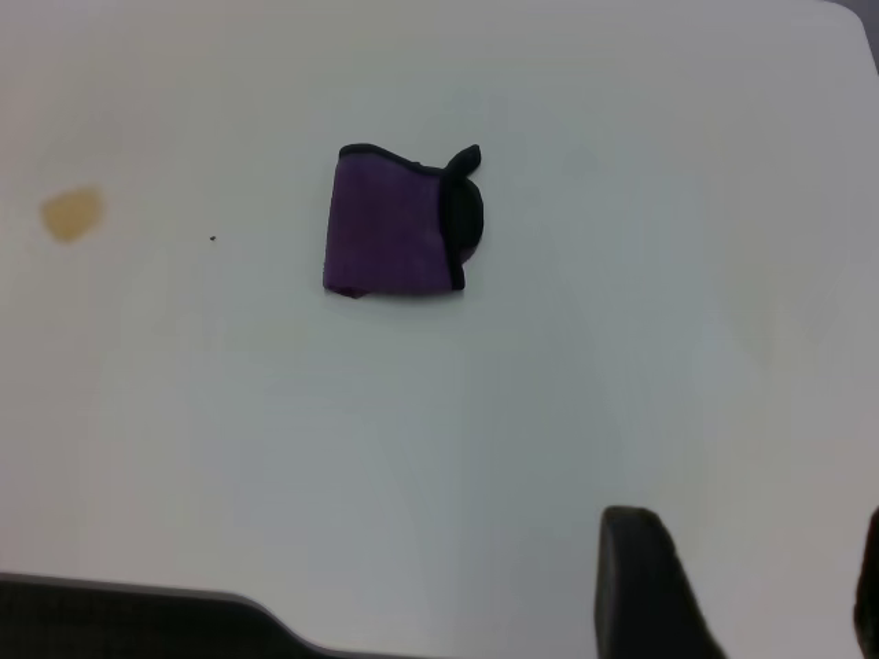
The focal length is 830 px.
### If you measured straight from the dark strip @ (139, 618) to the rag @ (392, 227) with a ruler, what would you get?
11.4 inches

### Find the true width of the rag.
4.5 inches

### For this photo, is the rag or the dark strip closer to the camera?
the dark strip

